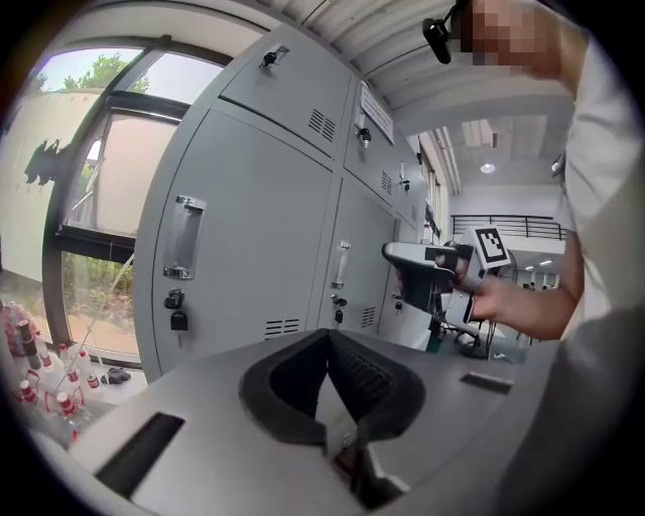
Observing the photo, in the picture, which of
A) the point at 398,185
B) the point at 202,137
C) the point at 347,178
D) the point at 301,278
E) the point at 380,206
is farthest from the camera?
the point at 398,185

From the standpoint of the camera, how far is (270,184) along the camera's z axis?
229mm

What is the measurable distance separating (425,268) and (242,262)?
26.7 centimetres

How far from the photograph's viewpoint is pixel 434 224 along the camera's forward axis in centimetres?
350.3

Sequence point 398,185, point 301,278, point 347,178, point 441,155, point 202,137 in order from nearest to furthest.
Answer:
point 202,137 → point 301,278 → point 347,178 → point 398,185 → point 441,155

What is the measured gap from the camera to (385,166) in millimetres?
464

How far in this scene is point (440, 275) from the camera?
187 millimetres

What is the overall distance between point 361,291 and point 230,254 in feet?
1.098

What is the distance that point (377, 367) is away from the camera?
0.190 ft

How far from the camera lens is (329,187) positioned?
309 mm

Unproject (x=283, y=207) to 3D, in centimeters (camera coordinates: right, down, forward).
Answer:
(-6.9, -8.5, 24.8)

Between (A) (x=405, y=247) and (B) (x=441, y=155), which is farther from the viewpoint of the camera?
(B) (x=441, y=155)

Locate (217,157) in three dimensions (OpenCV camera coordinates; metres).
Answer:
(-0.154, -0.143, 0.170)

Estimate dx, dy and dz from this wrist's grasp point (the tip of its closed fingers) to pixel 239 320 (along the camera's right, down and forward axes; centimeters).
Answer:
(-14.1, 4.8, 10.2)

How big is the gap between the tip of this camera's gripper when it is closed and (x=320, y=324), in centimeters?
23.5

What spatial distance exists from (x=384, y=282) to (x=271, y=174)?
0.458 meters

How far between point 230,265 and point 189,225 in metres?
0.079

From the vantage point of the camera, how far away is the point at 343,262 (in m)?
0.349

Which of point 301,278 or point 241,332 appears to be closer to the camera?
point 241,332

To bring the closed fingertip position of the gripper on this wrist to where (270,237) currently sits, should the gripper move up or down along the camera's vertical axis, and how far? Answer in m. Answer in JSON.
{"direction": "up", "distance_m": 0.085}

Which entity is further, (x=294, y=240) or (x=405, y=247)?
(x=294, y=240)

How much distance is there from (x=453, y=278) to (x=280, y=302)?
10.78 inches

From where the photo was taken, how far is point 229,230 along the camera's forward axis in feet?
0.644

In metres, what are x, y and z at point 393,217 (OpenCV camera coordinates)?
(0.250, -0.143, 0.512)

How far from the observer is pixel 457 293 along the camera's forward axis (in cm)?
17.0

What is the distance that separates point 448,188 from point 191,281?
617.1 centimetres

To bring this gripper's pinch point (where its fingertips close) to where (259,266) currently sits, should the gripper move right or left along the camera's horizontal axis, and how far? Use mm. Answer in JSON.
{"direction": "left", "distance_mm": 110}
